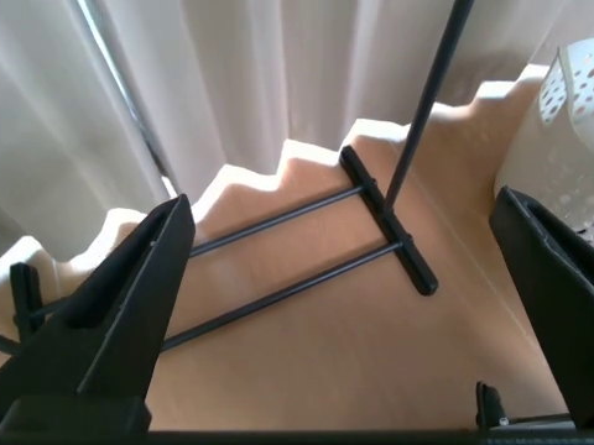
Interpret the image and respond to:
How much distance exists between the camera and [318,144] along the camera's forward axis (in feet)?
3.30

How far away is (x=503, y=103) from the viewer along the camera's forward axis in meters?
1.14

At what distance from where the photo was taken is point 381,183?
99.8 centimetres

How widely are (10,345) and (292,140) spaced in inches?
27.70

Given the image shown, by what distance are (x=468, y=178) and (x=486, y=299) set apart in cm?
32.0

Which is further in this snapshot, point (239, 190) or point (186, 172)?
point (239, 190)

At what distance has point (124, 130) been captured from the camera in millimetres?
660

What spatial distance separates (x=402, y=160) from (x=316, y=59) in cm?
26.0

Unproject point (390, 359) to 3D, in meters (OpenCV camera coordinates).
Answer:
(0.186, 0.272, 0.792)

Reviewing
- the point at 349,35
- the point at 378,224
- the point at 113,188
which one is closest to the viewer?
the point at 349,35

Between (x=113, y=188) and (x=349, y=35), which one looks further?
(x=113, y=188)

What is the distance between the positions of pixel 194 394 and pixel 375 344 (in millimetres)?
362

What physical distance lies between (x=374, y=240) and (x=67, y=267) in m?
0.67

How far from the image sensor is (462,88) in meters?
1.04

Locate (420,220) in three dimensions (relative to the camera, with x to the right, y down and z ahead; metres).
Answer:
(0.292, -0.005, 0.945)

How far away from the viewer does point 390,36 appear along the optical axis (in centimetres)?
83.4

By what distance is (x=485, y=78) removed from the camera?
43.08 inches

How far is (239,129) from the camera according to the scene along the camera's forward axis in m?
0.83

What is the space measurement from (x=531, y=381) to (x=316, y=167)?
2.182ft

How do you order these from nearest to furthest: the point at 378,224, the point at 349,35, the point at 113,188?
the point at 349,35 → the point at 113,188 → the point at 378,224

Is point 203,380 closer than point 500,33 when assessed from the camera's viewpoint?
Yes

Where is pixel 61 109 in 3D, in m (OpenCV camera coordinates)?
(-0.366, -0.176, 0.639)

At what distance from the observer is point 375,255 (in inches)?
34.81
